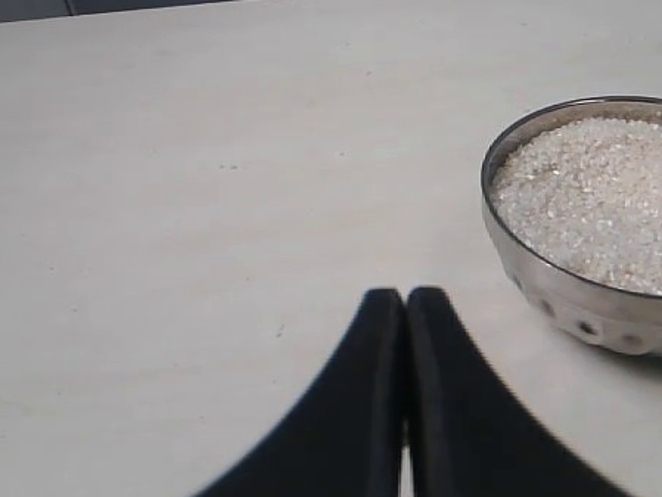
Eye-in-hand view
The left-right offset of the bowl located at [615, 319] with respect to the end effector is eight centimetres to the right.
